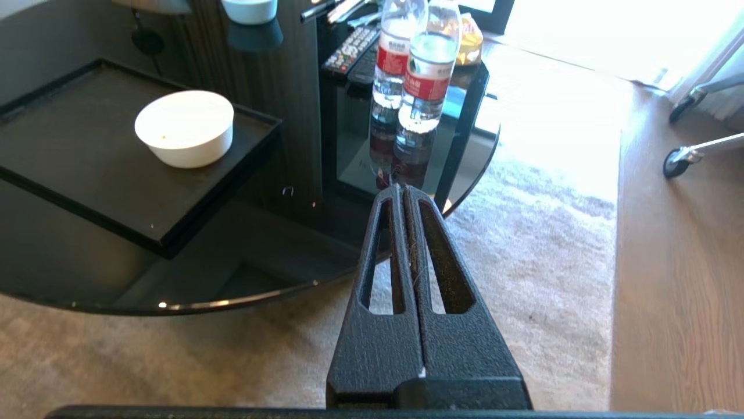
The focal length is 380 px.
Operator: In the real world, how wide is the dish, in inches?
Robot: 4.7
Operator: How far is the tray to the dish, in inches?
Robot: 6.0
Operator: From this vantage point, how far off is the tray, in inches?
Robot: 19.5
